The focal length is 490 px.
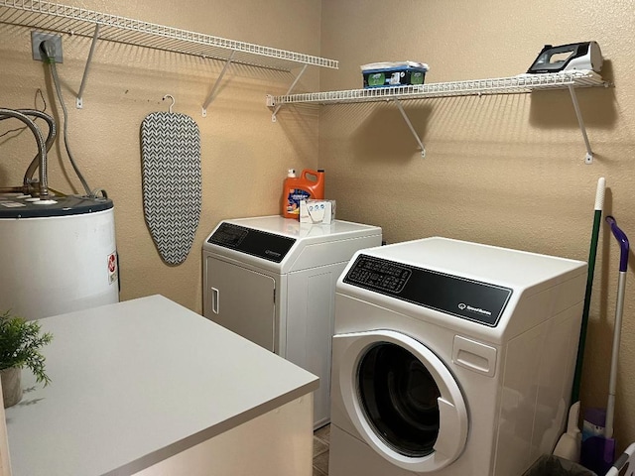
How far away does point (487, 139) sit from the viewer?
89.7 inches

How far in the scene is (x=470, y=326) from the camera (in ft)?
4.92

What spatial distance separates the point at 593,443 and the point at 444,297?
973 millimetres

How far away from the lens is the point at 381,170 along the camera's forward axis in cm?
276

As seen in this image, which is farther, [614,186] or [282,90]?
[282,90]

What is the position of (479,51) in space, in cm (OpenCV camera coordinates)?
(75, -87, 227)

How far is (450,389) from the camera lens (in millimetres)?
1525

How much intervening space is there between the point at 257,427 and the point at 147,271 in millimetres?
1650

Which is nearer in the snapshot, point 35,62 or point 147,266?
point 35,62

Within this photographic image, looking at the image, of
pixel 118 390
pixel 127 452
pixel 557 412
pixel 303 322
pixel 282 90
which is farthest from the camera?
pixel 282 90

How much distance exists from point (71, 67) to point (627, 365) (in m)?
2.60

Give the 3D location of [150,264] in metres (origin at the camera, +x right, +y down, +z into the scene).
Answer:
(-0.83, 0.13, 2.44)

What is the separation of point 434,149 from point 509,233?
0.57m

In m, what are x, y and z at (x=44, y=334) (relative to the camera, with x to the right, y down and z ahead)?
(-0.62, 0.22, 1.12)

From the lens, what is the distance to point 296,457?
3.45 ft

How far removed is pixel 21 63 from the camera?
6.43 feet

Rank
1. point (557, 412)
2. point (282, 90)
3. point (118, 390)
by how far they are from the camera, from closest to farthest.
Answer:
point (118, 390) < point (557, 412) < point (282, 90)

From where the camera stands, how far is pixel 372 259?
189 cm

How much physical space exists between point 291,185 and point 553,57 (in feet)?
4.77

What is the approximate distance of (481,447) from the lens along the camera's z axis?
1.52 m

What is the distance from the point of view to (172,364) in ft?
3.59

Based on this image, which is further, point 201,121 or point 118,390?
point 201,121

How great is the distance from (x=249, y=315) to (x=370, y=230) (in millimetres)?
757
